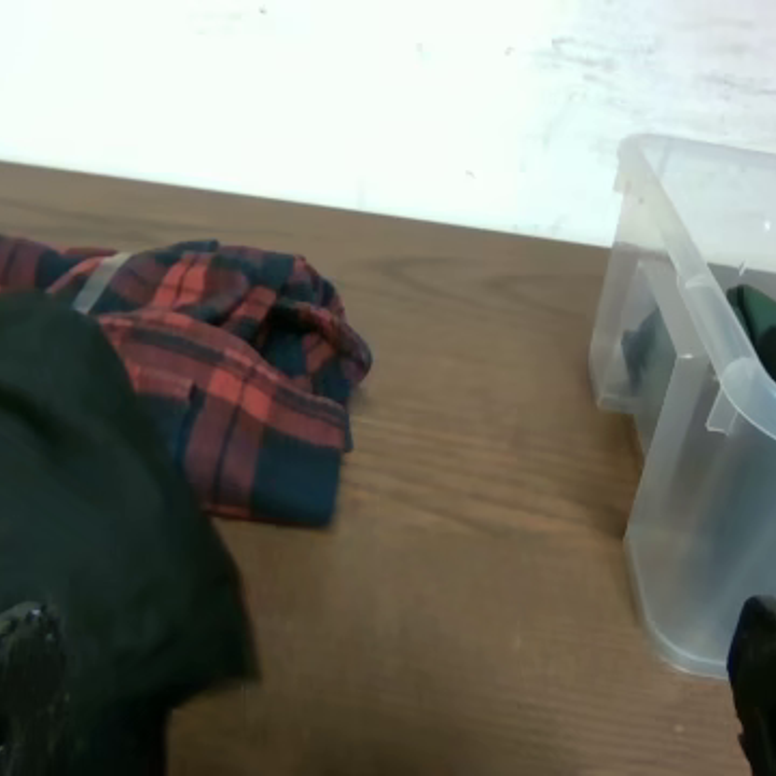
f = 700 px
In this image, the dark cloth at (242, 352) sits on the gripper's left.
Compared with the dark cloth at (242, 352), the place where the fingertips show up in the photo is lower.
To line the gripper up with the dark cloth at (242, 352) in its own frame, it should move 6.3 cm left and 5.0 cm down.
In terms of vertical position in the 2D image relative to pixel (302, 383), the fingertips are further down.
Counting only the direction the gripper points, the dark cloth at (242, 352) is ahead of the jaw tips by 21.5 cm.
